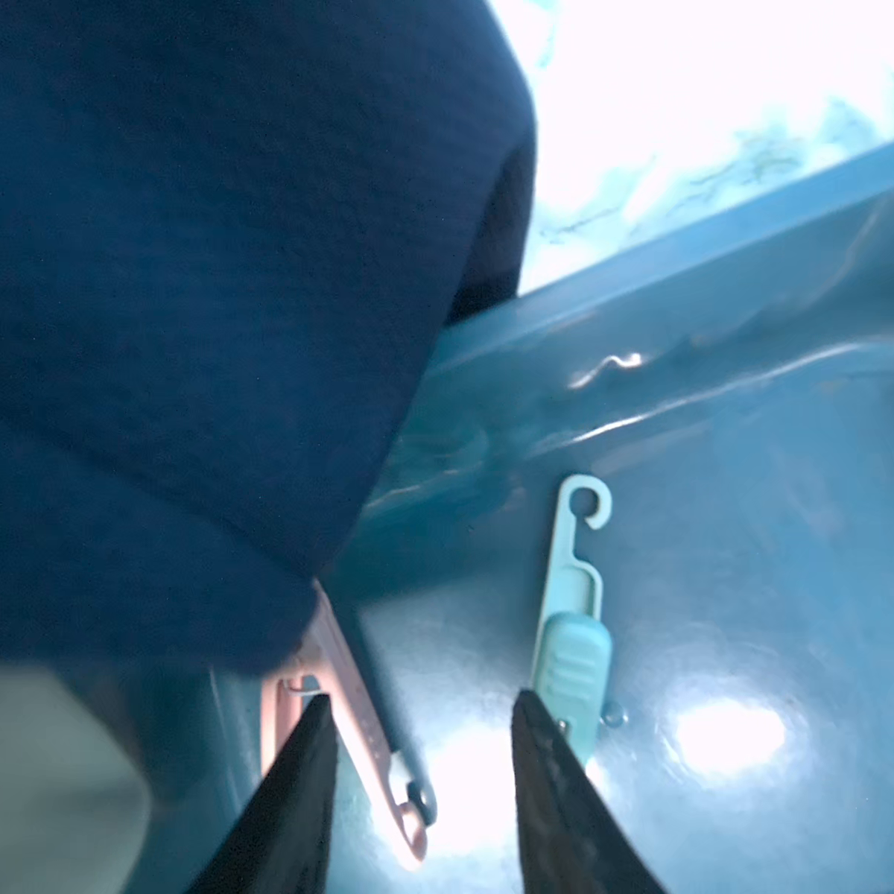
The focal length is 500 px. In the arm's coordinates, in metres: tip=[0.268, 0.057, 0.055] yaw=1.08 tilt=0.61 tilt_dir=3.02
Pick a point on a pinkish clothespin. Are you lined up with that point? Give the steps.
Pinkish clothespin: at (361, 736)
Spot straight below the gripper: (447, 656)
Error right in the picture: about -0.018 m
Error up in the picture: about -0.014 m
Picture right, in the arm's axes = (cos(yaw), sin(yaw)) = (cos(1.08), sin(1.08)) = (0.471, 0.882)
Picture up, in the arm's axes = (-sin(yaw), cos(yaw)) = (-0.882, 0.471)
Move = error right * picture right + error up * picture up = -0.018 * (0.471, 0.882) + (-0.014) * (-0.882, 0.471) = (0.004, -0.022) m
Target = tip + move = (0.268, 0.057) + (0.004, -0.022) = (0.272, 0.035) m
Length of the move = sqrt(0.004^2 + (-0.022)^2) = 0.022 m
Lined up (within 0.02 m)? 0.022 >= 0.02, so no
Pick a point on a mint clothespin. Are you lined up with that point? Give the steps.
Mint clothespin: at (571, 619)
Spot straight below the gripper: (447, 656)
Error right in the picture: about 0.030 m
Error up in the picture: about 0.015 m
Picture right, in the arm's axes = (cos(yaw), sin(yaw)) = (cos(1.08), sin(1.08)) = (0.471, 0.882)
Picture up, in the arm's axes = (-sin(yaw), cos(yaw)) = (-0.882, 0.471)
Move = error right * picture right + error up * picture up = 0.030 * (0.471, 0.882) + 0.015 * (-0.882, 0.471) = (0.001, 0.034) m
Target = tip + move = (0.268, 0.057) + (0.001, 0.034) = (0.269, 0.091) m
Length of the move = sqrt(0.001^2 + 0.034^2) = 0.034 m
Lined up (within 0.02 m)? 0.034 >= 0.02, so no
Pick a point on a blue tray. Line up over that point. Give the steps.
Blue tray: at (825, 619)
Spot straight below the gripper: (447, 656)
Error right in the picture: about 0.088 m
Error up in the picture: about 0.014 m
Picture right, in the arm's axes = (cos(yaw), sin(yaw)) = (cos(1.08), sin(1.08)) = (0.471, 0.882)
Picture up, in the arm's axes = (-sin(yaw), cos(yaw)) = (-0.882, 0.471)
Move = error right * picture right + error up * picture up = 0.088 * (0.471, 0.882) + 0.014 * (-0.882, 0.471) = (0.029, 0.084) m
Target = tip + move = (0.268, 0.057) + (0.029, 0.084) = (0.297, 0.141) m
Length of the move = sqrt(0.029^2 + 0.084^2) = 0.089 m
Lined up to begin with (within 0.02 m)? 0.089 >= 0.02, so no
